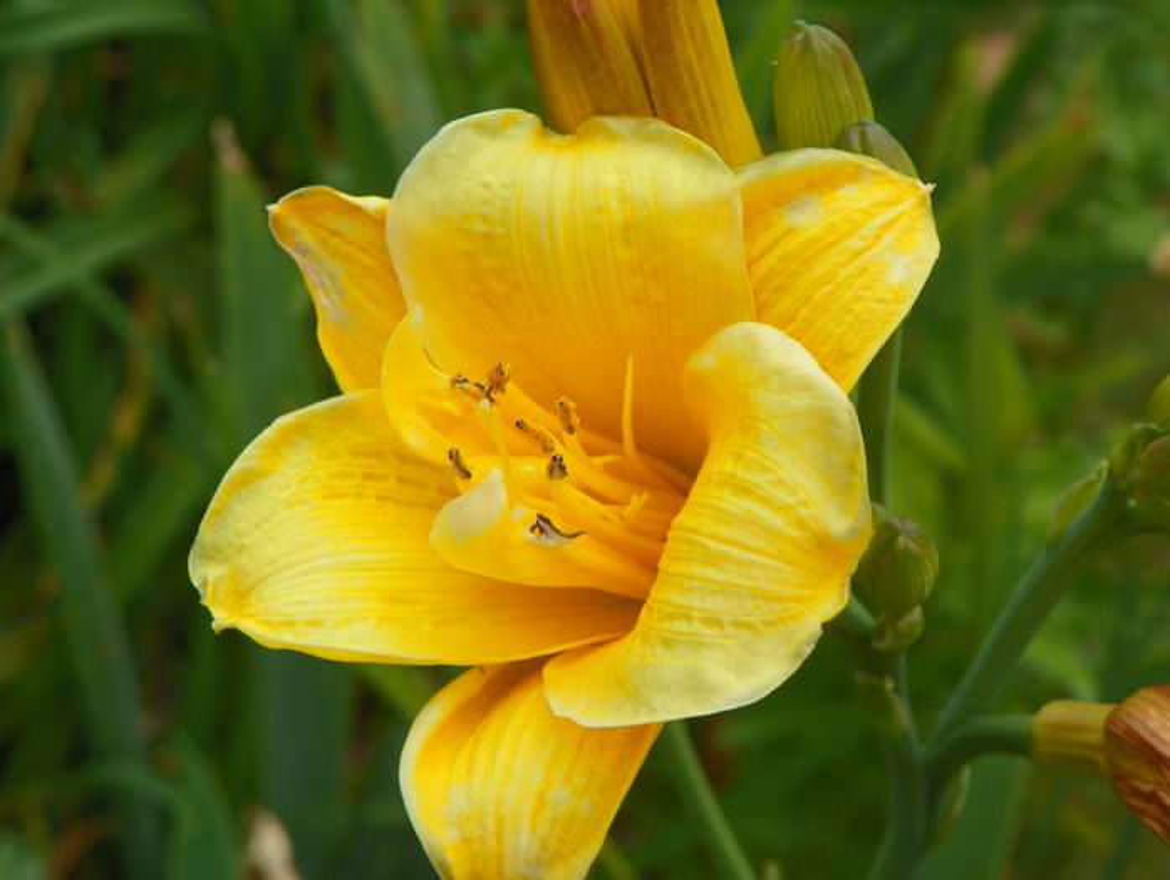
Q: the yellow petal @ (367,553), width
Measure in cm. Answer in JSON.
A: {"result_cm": 3.4}
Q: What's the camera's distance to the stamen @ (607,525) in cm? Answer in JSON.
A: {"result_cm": 35.5}
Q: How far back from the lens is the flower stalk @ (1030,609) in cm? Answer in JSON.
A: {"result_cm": 37.7}
